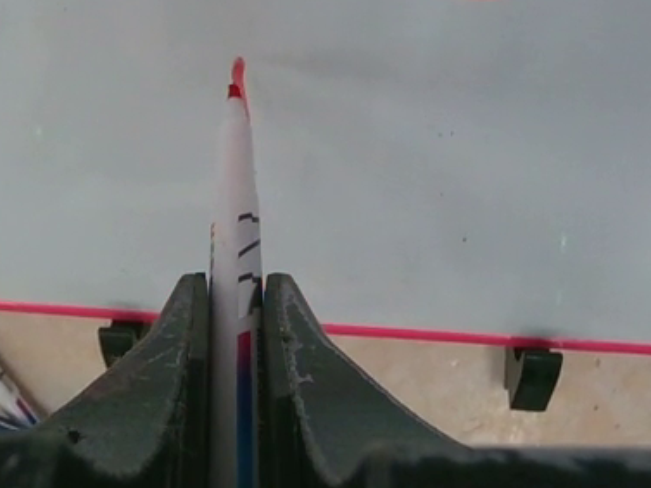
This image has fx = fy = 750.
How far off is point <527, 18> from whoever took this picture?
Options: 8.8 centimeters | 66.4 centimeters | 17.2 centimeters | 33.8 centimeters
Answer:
17.2 centimeters
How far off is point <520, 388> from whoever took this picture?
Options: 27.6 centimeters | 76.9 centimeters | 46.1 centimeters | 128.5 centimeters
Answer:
27.6 centimeters
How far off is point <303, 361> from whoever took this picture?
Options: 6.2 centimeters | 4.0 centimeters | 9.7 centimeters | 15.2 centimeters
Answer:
9.7 centimeters
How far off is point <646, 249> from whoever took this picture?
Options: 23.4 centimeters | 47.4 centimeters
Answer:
23.4 centimeters
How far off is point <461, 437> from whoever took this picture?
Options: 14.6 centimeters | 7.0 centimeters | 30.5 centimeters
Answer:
30.5 centimeters
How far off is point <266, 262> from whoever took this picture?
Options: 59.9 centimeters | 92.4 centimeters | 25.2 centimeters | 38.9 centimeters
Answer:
25.2 centimeters
